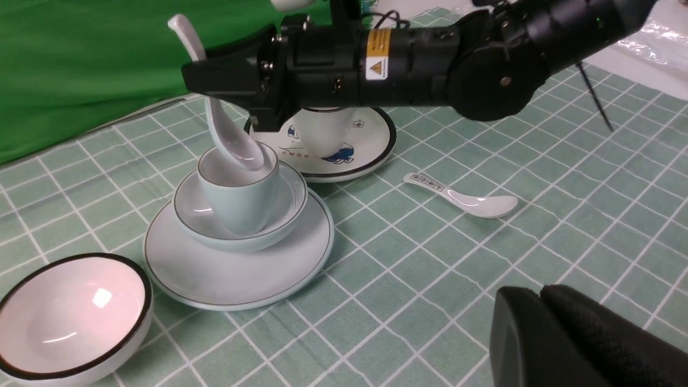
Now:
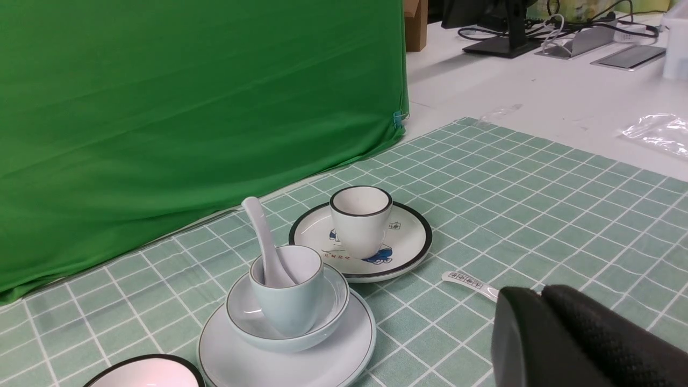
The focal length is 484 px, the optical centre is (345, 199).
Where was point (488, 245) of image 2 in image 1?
[452, 147]
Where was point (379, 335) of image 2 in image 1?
[336, 236]
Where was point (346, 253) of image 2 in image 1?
[305, 151]
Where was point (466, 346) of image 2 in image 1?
[424, 248]
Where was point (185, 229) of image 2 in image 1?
[127, 118]
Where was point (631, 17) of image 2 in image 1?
out of view
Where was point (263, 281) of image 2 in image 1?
[214, 179]
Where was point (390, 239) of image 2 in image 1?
[352, 138]
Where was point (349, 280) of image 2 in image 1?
[308, 180]
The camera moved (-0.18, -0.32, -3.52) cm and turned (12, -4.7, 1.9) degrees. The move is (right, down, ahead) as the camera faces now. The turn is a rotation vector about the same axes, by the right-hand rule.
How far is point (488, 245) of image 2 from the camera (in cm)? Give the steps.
Match in image 1: (452, 147)
Lens distortion: small
With the camera's turn undone = (452, 147) rotated by (-12, 4.7, -1.9) degrees = (494, 244)
Parallax in x = 494 - 488 = 6 px, too small to triangulate
Estimated depth ≈ 64.6 cm
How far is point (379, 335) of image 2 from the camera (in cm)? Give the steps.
Match in image 1: (336, 236)
Lens distortion: small
With the camera's turn undone = (336, 236) rotated by (-12, 4.7, -1.9) degrees = (379, 341)
Parallax in y = 341 - 335 = 6 px, too small to triangulate
Estimated depth ≈ 51.6 cm
